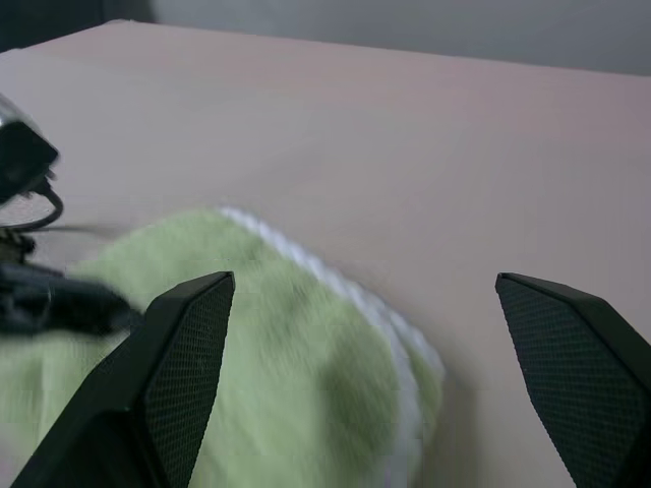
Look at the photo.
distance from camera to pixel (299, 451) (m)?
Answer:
0.132 m
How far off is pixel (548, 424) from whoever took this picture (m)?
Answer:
0.080 m
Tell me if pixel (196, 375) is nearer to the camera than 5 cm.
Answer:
no
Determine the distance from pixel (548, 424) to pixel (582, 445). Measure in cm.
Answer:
1.0 cm
